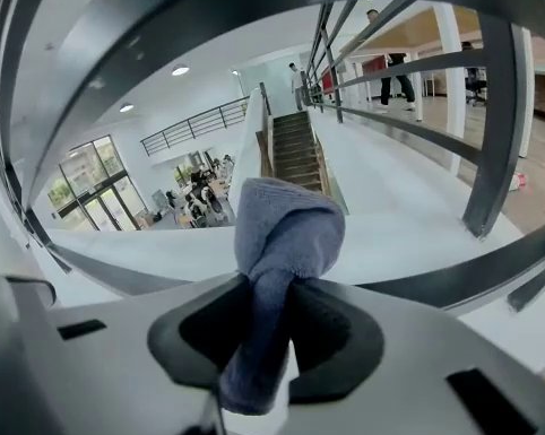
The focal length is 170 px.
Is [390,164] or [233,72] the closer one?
[390,164]

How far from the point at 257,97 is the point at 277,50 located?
72.57 inches

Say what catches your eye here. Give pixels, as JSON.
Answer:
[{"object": "cloth", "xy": [288, 228]}]

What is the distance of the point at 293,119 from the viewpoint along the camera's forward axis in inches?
192.43

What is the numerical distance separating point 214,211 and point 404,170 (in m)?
5.509

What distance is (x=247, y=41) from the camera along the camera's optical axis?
12.028ft

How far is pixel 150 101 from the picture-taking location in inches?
203.17

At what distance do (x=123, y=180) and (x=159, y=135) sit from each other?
2.642 metres

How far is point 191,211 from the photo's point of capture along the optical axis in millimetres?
4474

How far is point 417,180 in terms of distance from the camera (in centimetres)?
43.3

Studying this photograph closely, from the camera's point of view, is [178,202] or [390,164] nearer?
[390,164]

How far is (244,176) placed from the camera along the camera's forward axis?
2936 mm

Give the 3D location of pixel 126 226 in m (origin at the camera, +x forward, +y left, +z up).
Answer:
(6.144, 6.379, -0.609)

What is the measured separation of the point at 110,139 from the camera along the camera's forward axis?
5.138 meters

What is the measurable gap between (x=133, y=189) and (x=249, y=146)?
6.787 m

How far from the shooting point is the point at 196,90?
504.2 centimetres

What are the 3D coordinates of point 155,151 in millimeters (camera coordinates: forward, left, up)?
(6707, 5579, 2962)

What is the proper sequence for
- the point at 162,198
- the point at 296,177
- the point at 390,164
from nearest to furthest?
the point at 390,164
the point at 296,177
the point at 162,198
